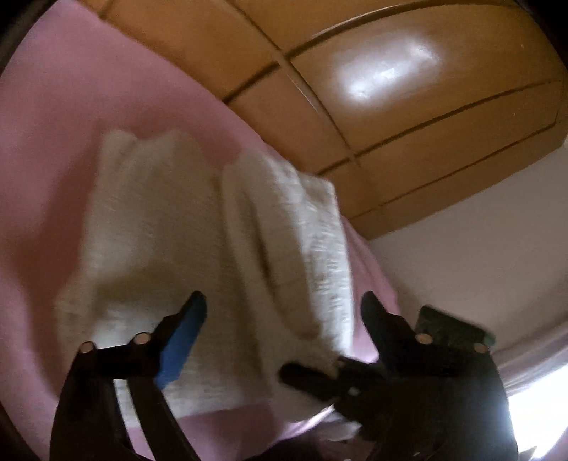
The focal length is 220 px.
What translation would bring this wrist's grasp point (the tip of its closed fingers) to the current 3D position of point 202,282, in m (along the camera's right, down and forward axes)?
(-0.071, 0.008, 0.044)

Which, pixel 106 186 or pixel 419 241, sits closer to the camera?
pixel 106 186

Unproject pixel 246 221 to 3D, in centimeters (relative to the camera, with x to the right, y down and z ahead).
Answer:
(-3.8, -1.1, 21.0)

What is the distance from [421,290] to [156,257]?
125.5 cm

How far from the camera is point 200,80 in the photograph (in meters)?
0.344

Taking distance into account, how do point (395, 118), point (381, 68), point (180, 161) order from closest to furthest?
point (180, 161), point (381, 68), point (395, 118)

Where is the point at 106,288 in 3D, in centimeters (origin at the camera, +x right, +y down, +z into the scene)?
(-11.9, 3.7, 10.6)

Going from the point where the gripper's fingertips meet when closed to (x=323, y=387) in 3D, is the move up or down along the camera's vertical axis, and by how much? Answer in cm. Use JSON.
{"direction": "down", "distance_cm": 7.7}

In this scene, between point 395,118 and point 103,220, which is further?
point 395,118

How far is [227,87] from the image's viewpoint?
1.233 ft

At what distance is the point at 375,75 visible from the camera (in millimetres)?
384

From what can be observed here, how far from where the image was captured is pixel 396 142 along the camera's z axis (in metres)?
0.586

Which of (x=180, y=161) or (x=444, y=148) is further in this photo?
(x=444, y=148)

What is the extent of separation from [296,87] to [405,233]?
1.032 metres

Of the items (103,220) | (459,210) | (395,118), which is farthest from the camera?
(459,210)

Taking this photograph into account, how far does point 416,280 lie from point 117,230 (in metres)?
1.281

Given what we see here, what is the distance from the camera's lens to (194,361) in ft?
0.437

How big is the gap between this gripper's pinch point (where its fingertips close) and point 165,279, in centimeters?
9.5

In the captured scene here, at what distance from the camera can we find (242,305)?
0.645ft

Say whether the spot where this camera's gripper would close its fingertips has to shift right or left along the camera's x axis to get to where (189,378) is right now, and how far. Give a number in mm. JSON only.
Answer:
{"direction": "left", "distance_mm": 70}

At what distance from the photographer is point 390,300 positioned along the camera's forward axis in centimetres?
85.4

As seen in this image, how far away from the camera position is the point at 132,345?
2.56 inches

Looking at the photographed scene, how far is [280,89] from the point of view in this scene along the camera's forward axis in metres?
0.408

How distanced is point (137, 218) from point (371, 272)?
34.42 inches

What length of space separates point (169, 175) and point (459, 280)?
132.3 centimetres

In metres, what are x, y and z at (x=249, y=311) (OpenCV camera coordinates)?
(-0.034, 0.075, 0.196)

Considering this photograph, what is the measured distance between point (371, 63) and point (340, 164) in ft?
1.133
